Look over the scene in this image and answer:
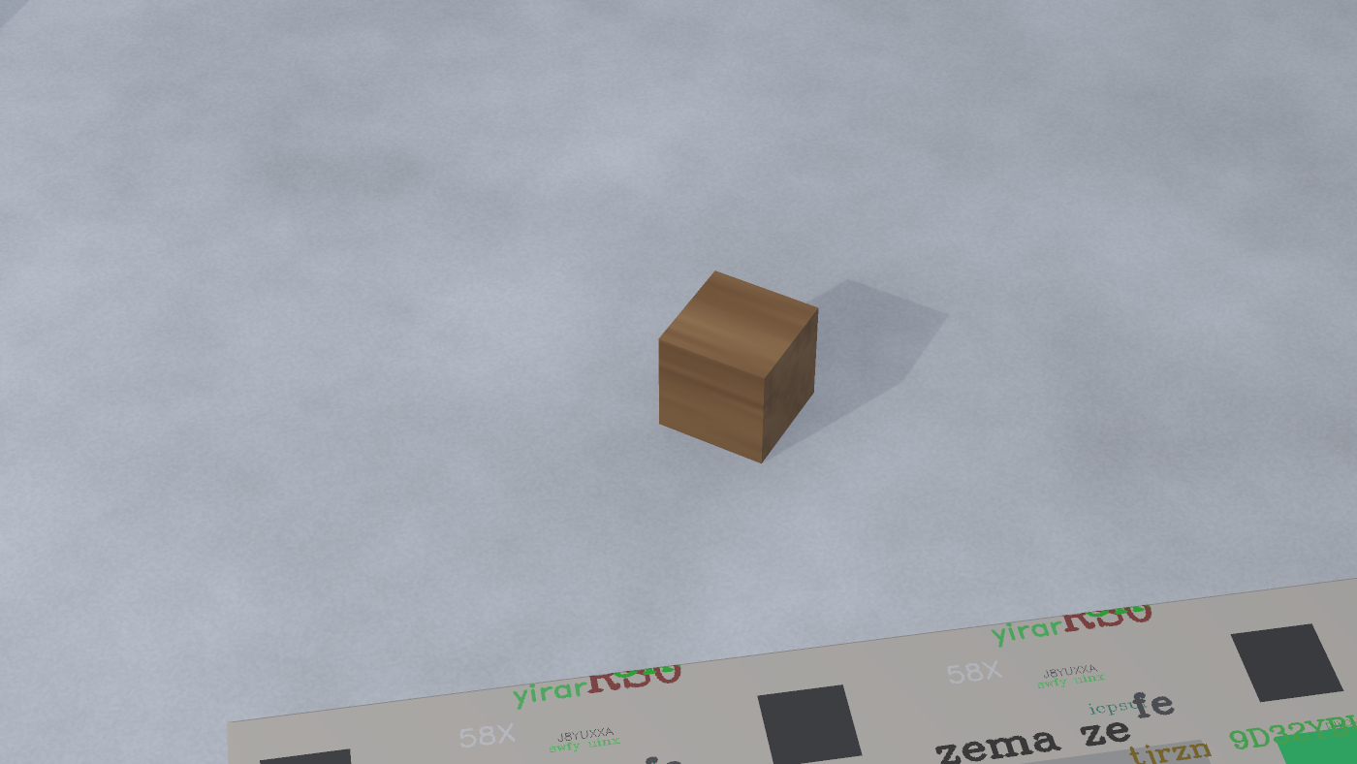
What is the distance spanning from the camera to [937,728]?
10.95 inches

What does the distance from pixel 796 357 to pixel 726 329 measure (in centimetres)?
1.4

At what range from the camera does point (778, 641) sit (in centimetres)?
40.4

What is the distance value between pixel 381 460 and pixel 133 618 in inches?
2.20

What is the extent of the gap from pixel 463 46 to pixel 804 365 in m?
0.14

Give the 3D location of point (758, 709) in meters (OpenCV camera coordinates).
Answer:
(0.010, 0.040, 0.280)

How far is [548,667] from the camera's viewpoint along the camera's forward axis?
0.40 metres

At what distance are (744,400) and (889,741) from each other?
0.509 feet

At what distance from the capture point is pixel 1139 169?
50.0cm

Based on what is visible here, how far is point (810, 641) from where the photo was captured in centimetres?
40.4

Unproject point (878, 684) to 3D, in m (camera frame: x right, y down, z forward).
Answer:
(0.025, 0.037, 0.283)

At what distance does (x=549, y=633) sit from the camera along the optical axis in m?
0.41

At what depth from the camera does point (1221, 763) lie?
0.900 feet

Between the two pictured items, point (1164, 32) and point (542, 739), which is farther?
point (1164, 32)

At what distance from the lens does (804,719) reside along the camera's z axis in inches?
10.99

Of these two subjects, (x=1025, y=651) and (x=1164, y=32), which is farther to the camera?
(x=1164, y=32)

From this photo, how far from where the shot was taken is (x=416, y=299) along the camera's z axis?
0.47 meters

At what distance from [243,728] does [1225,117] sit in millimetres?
309

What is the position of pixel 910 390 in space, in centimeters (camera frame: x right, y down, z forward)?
(4.5, 0.2, 45.0)
